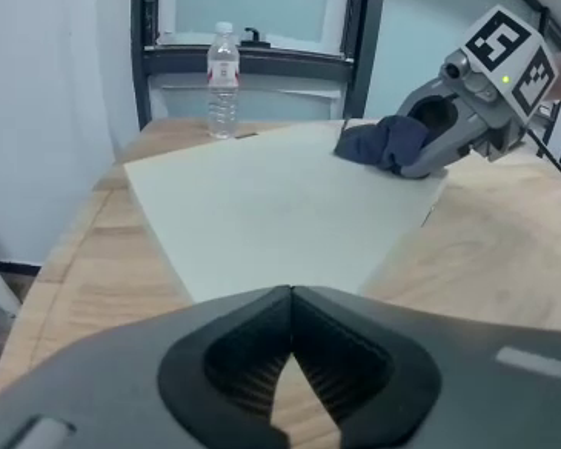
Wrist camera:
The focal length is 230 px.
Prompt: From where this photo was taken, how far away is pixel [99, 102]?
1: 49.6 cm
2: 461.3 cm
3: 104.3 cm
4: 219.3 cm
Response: 1: 49.6 cm

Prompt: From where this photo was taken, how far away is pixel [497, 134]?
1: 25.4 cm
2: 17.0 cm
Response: 2: 17.0 cm

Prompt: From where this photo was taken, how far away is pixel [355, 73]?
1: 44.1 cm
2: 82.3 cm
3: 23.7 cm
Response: 2: 82.3 cm

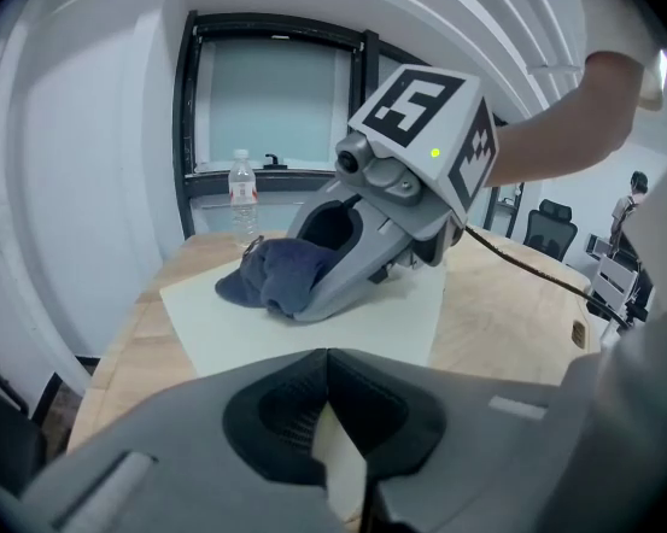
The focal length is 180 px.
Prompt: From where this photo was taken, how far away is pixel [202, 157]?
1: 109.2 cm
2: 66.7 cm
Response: 2: 66.7 cm

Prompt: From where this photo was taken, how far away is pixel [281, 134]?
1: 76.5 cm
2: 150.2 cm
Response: 1: 76.5 cm

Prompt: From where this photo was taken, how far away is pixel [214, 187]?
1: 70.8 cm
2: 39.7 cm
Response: 1: 70.8 cm

